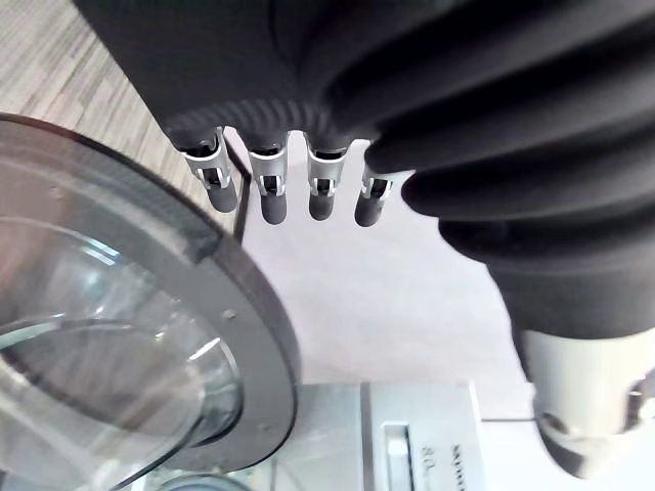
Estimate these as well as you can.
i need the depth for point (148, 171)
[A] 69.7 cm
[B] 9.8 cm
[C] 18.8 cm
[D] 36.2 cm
[C] 18.8 cm
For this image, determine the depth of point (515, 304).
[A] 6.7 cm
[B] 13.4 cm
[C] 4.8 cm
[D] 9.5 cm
[B] 13.4 cm
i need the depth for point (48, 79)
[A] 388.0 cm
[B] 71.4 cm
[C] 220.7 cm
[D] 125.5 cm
[B] 71.4 cm
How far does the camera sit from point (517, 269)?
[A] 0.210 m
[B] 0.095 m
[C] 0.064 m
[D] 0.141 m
[B] 0.095 m
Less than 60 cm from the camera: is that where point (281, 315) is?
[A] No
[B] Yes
[B] Yes
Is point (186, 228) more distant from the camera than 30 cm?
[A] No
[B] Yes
[A] No
